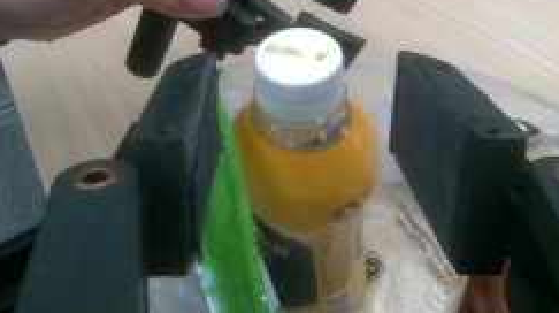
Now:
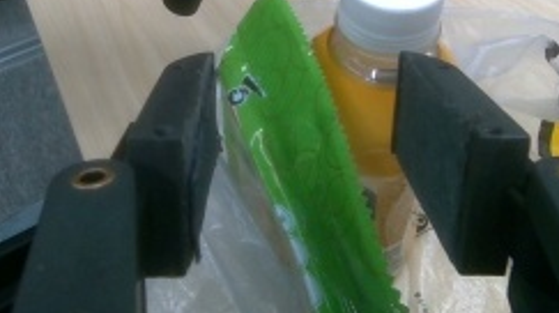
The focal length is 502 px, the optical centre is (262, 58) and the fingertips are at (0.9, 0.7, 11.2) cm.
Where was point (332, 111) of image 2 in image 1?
[239, 178]
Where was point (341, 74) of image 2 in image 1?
[263, 142]
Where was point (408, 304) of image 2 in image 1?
out of view
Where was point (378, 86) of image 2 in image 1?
[300, 150]
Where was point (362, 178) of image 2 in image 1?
[285, 233]
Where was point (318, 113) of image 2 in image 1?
[229, 179]
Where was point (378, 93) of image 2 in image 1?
[300, 156]
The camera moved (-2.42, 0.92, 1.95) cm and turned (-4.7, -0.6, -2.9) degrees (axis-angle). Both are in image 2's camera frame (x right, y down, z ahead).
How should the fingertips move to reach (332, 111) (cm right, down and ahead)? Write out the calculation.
Same point in image 1: (239, 178)
Lens distortion: small
Without the rotation = (239, 178) rotated by (4.7, 0.6, 2.9) degrees = (240, 134)
Parallax in x = 240 - 332 = -92 px
Pixels from centre = 240 - 262 = -22 px
Depth = (focal length * move right - pixels from centre * move ahead) / parallax = (502 * (-2.42) - (-22) * 1.95) / (-92) = (-1214.84 - (-42.9)) / (-92) = -1171.94 / (-92) = 12.7 cm
Right of the camera = (x - centre x) * depth / focal length = (332 - 262) * 12.7 / 502 = 1.8 cm
Down from the camera = (y - centre y) * depth / focal length = (111 - 58) * 12.7 / 502 = 1.3 cm
From the fingertips = (right, down, depth) - fingertips = (1.8, 1.3, 12.7) - (0.9, 0.7, 11.2) = (0.9, 0.6, 1.5) cm
Between the fingers? maybe
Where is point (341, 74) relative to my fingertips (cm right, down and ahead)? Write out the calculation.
Same point in image 1: (263, 142)
Lens distortion: small
Without the rotation = (263, 142) rotated by (4.7, 0.6, 2.9) degrees = (265, 100)
Parallax in x = 265 - 341 = -76 px
Pixels from centre = 265 - 262 = 3 px
Depth = (focal length * move right - pixels from centre * move ahead) / parallax = (502 * (-2.42) - 3 * 1.95) / (-76) = (-1214.84 - 5.85) / (-76) = -1220.69 / (-76) = 16.1 cm
Right of the camera = (x - centre x) * depth / focal length = (341 - 262) * 16.1 / 502 = 2.5 cm
Down from the camera = (y - centre y) * depth / focal length = (74 - 58) * 16.1 / 502 = 0.5 cm
From the fingertips = (right, down, depth) - fingertips = (2.5, 0.5, 16.1) - (0.9, 0.7, 11.2) = (1.6, -0.2, 4.9) cm
Between the fingers? no
